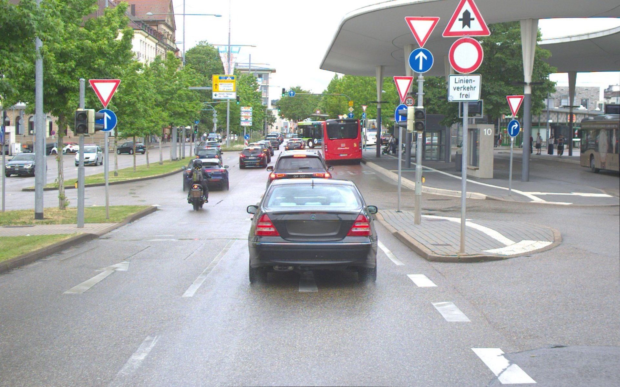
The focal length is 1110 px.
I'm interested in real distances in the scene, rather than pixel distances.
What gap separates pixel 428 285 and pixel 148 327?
4.68m

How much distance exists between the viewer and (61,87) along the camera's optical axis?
1199 inches

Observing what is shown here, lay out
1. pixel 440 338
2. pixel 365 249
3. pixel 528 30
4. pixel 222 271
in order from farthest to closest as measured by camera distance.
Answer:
pixel 528 30 → pixel 222 271 → pixel 365 249 → pixel 440 338

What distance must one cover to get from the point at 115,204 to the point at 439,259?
19127 millimetres

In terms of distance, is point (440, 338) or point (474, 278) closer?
point (440, 338)

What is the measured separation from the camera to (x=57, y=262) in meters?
18.2

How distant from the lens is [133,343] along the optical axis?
989 centimetres

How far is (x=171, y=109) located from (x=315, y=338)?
64613 mm

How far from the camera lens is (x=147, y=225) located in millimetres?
27463

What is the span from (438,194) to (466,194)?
1.05 metres

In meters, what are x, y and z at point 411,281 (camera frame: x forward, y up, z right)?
(14.90, -1.23, 1.40)

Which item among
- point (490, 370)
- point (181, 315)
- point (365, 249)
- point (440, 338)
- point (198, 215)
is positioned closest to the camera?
point (490, 370)

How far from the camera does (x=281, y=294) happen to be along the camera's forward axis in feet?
44.4

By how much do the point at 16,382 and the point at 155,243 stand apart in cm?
1425

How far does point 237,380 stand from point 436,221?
62.6 ft

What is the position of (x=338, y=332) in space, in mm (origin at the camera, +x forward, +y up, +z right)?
(10529, -1357, 289)

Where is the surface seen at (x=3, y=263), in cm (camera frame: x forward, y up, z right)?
(1669, -112, -459)

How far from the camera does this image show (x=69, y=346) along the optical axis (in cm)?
971

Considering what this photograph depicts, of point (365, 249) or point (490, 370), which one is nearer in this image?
point (490, 370)

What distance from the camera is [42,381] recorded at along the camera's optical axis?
8165 millimetres

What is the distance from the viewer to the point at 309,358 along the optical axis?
30.2ft

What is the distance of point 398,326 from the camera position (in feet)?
36.0

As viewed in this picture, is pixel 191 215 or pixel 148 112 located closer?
pixel 191 215
